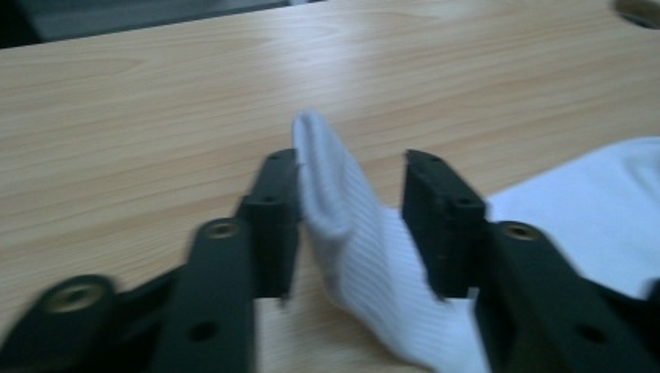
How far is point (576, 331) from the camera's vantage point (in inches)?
2.06

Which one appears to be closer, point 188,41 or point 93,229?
point 93,229

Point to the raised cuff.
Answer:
(330, 179)

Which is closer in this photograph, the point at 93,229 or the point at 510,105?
the point at 93,229

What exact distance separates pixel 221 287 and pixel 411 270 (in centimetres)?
11.6

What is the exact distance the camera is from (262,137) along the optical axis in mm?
203

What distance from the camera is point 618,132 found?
0.702ft

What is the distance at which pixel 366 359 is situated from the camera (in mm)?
141

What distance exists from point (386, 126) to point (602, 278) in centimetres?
13.5

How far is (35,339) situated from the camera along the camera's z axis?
0.169 feet

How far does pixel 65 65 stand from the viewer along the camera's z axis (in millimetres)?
231

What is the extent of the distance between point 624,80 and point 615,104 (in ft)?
0.096

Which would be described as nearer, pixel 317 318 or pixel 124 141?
pixel 317 318

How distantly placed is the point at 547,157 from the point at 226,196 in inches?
7.37

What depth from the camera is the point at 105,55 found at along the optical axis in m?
0.237

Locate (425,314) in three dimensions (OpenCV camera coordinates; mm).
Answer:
(41, 54, 145)

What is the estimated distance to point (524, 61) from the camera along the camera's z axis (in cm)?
24.8

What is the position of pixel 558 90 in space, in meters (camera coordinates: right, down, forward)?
(0.157, -0.066, 0.233)
